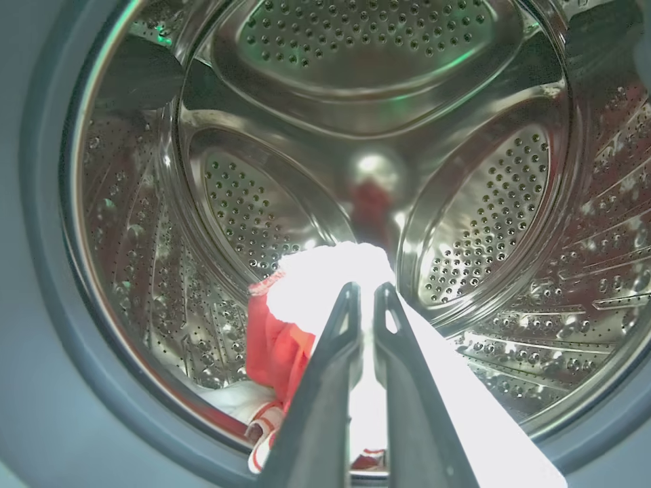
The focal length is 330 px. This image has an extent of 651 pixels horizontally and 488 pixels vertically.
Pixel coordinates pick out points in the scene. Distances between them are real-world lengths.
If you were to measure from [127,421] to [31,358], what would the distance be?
0.179ft

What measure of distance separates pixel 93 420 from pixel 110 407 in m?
0.010

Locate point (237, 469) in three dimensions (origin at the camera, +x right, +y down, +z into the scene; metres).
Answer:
(-0.047, 0.120, 0.184)

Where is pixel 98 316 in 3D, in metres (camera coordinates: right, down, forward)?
(-0.117, 0.037, 0.185)

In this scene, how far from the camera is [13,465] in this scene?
12.5 cm

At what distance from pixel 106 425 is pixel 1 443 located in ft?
0.148

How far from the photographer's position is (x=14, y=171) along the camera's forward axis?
4.98 inches

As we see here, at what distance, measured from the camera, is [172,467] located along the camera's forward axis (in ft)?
0.581

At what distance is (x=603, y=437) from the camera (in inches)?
5.76

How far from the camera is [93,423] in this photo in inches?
6.33

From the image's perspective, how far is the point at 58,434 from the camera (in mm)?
145

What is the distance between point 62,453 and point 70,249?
89 mm

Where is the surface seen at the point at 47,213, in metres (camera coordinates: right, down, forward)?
(-0.117, -0.013, 0.150)

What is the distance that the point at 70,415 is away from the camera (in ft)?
0.504

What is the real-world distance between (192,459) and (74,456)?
0.055 meters

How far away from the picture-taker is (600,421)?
150 millimetres

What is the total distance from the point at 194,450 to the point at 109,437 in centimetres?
4.2

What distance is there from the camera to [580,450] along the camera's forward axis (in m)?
0.152
